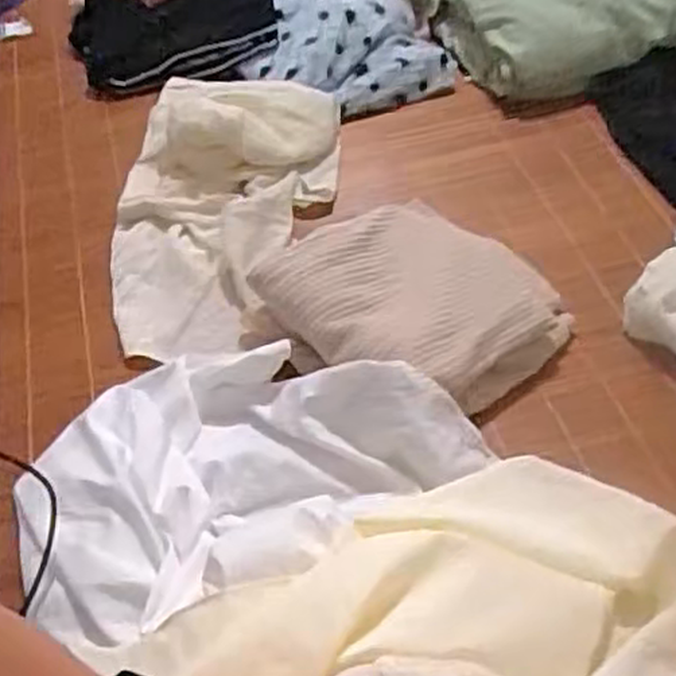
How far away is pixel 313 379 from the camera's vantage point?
2.609 ft

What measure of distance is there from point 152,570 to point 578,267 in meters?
0.558

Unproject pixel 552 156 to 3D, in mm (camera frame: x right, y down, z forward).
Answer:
(264, -224, 1063)

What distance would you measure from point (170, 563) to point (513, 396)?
35.5 cm

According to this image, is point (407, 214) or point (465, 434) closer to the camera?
point (465, 434)

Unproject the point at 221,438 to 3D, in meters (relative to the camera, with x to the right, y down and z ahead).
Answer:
(-0.107, 0.092, 0.794)

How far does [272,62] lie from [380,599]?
31.45 inches

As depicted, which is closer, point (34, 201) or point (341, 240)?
point (341, 240)

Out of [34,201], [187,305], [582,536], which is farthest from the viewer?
[34,201]

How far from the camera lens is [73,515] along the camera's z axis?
2.468 feet

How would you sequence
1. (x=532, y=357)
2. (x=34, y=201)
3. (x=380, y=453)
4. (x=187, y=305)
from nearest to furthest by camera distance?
(x=380, y=453)
(x=532, y=357)
(x=187, y=305)
(x=34, y=201)

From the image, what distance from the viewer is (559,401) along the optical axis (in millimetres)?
837

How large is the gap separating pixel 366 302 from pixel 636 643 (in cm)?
36.8

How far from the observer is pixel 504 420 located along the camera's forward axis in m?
0.818

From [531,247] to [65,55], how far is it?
0.799m

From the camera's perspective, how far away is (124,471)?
0.752 metres

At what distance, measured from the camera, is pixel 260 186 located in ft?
3.389

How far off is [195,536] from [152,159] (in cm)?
52.0

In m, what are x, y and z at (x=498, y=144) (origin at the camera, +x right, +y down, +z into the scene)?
(0.203, -0.244, 1.085)

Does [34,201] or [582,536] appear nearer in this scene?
[582,536]

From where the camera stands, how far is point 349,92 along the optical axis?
3.793ft

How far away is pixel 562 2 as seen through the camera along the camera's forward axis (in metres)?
1.143

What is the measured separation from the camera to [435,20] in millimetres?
1235
